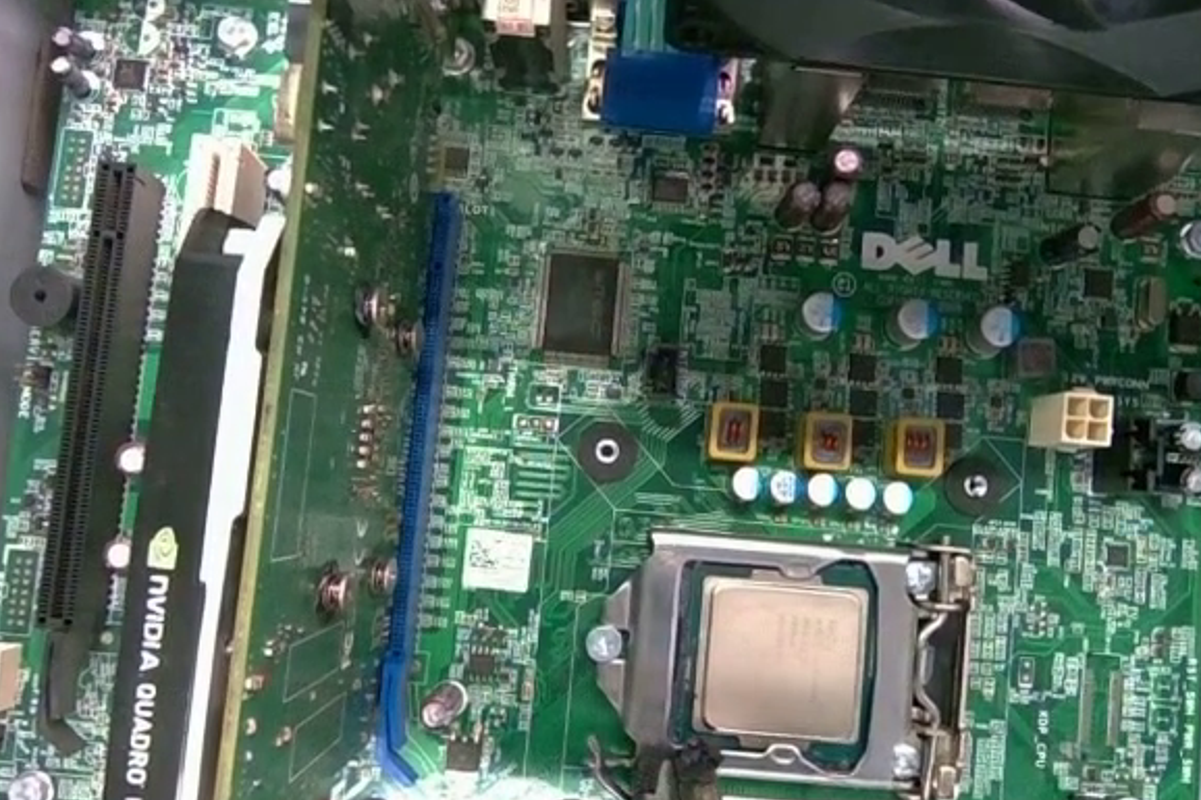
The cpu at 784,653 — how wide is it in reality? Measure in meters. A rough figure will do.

0.03

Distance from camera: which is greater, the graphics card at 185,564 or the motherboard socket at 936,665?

motherboard socket

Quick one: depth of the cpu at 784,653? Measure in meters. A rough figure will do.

0.16

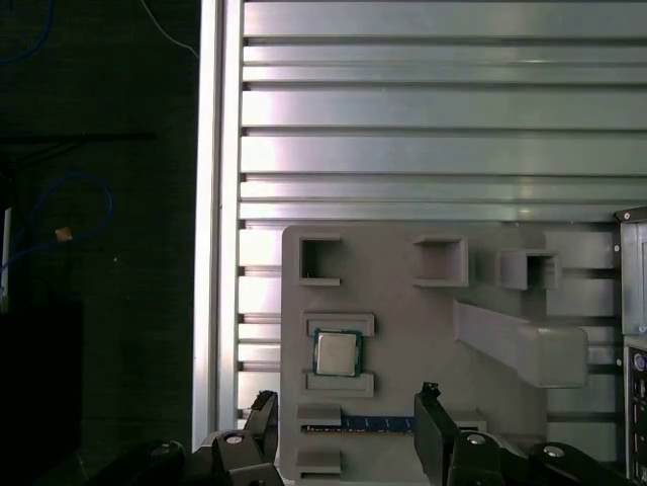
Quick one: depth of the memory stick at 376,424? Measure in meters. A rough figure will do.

0.31

